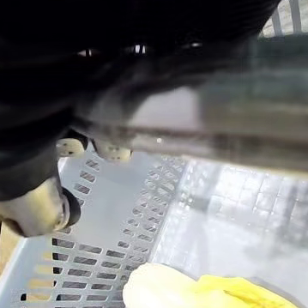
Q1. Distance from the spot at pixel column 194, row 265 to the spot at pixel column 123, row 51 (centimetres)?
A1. It's about 31.3 centimetres.

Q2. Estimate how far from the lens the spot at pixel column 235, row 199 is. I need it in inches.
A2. About 13.6 inches from the camera.

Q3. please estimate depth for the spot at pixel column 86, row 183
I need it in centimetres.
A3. Roughly 24.7 centimetres.

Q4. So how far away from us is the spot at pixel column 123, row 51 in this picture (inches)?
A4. Estimated at 2.9 inches.

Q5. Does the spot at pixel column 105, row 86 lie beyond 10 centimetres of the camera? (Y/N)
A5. N

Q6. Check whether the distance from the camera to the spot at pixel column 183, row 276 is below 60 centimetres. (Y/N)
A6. Y

